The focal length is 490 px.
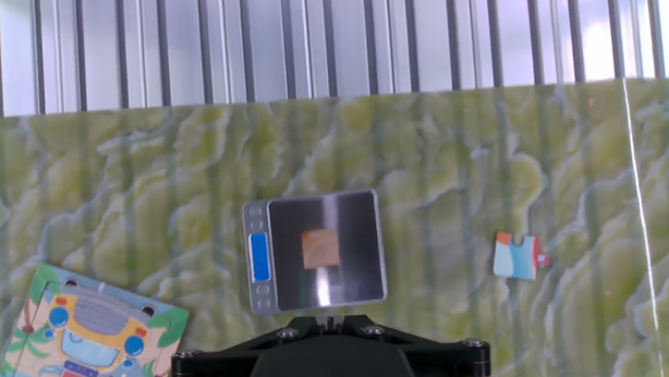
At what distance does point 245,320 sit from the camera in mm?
469

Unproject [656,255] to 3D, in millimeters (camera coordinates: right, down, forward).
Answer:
(314, 65, 479)

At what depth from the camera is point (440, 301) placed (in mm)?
473

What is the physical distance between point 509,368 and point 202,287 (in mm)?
305

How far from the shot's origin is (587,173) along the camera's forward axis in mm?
483

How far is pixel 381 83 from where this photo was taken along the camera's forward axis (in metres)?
0.485

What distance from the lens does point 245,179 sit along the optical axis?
476mm

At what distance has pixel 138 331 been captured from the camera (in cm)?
46.2

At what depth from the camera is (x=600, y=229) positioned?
0.480m

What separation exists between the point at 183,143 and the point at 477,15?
31.4 centimetres

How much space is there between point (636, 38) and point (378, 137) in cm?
27.6

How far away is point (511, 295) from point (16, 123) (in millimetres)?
504

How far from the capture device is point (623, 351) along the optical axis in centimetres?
47.4

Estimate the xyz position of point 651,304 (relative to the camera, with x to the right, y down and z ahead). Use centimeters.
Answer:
(30.8, 11.3, 47.7)

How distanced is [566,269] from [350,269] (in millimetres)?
210

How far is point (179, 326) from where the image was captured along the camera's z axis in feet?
1.519

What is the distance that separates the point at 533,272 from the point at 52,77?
50.0 cm

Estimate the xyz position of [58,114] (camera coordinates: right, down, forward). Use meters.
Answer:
(-0.265, -0.070, 0.476)
